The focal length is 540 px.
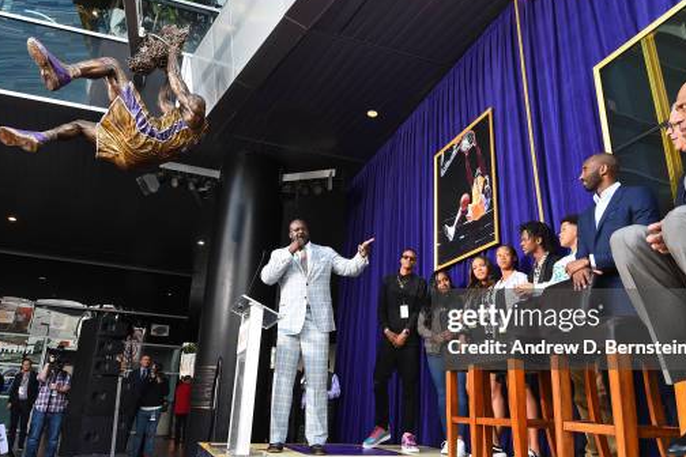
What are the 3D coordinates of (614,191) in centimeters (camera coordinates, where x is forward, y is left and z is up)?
(241, -123, 17)

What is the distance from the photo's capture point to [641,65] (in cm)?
293

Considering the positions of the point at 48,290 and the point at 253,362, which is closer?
the point at 253,362

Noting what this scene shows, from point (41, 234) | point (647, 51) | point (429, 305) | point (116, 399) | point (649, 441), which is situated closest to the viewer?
point (649, 441)

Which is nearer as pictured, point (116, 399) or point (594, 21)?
point (594, 21)

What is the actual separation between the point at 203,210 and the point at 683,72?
7.71m

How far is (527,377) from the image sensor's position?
3167mm

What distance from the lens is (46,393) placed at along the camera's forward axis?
666 cm

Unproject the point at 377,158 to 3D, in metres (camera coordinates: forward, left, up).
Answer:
(6.94, -0.45, 0.90)

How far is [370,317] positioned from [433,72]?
114 inches

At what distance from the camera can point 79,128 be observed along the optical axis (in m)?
4.86

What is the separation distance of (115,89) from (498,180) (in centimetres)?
335

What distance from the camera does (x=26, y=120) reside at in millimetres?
6525

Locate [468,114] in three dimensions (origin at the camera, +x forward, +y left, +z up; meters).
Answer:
(4.83, -1.13, 1.02)

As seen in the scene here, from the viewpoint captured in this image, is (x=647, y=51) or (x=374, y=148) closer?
(x=647, y=51)

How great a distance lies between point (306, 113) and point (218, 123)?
108 centimetres

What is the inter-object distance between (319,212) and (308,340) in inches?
214

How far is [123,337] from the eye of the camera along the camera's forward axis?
6.89m

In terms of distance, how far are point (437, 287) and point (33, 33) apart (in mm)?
5507

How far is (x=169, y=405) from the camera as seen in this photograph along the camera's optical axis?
13.3 metres

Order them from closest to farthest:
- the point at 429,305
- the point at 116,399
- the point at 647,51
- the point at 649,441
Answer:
the point at 649,441, the point at 647,51, the point at 429,305, the point at 116,399

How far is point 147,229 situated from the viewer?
1042cm

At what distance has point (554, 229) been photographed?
138 inches
